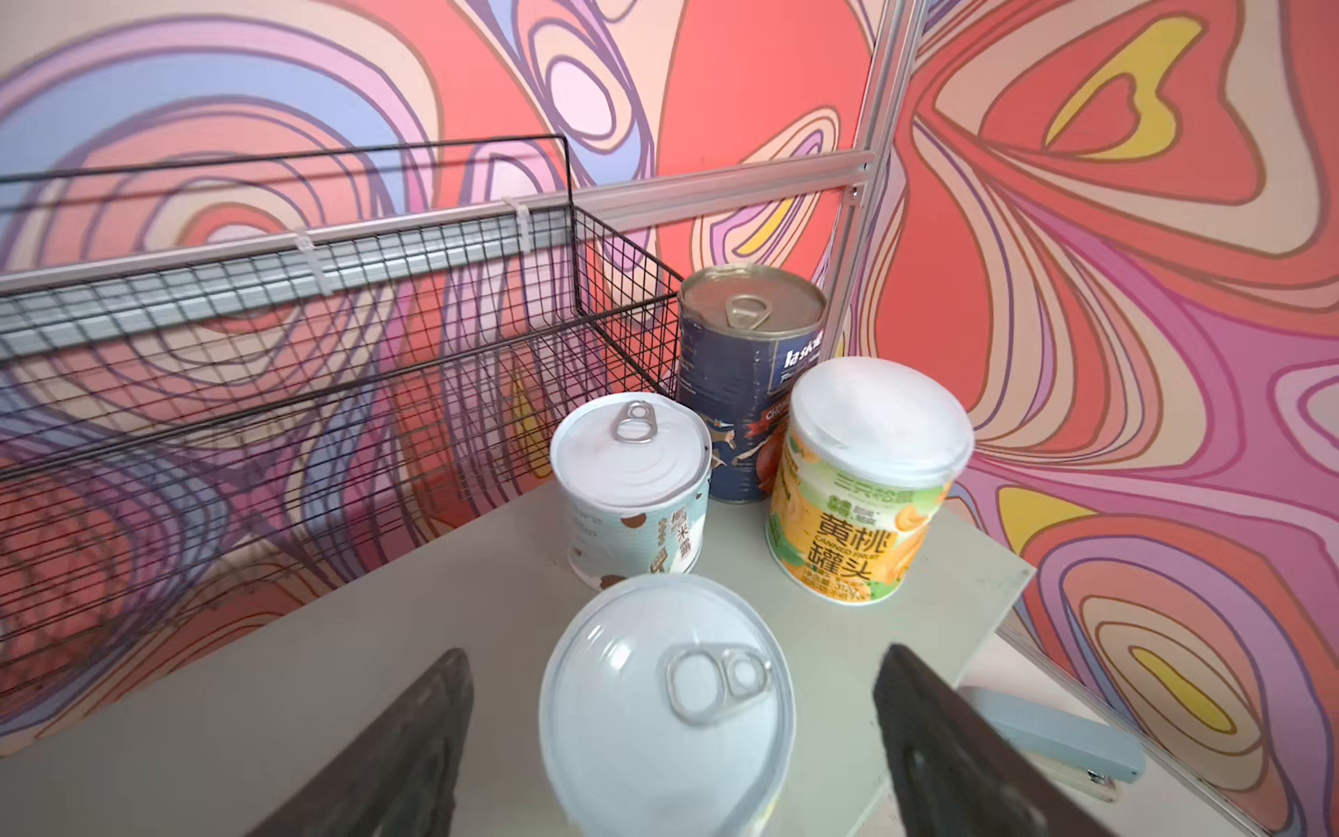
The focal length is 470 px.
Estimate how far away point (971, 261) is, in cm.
53.7
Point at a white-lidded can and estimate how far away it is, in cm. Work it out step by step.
Position in the image: (663, 724)
Edges: (539, 705), (793, 705)
Size in the image = 793 - 539 = 254 px
True size ~ 7.5 cm
Depth = focal length * true size / size in the image = 470 * 7.5 / 254 = 13.9 cm
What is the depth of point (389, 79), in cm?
30.5
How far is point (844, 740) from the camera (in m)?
0.186
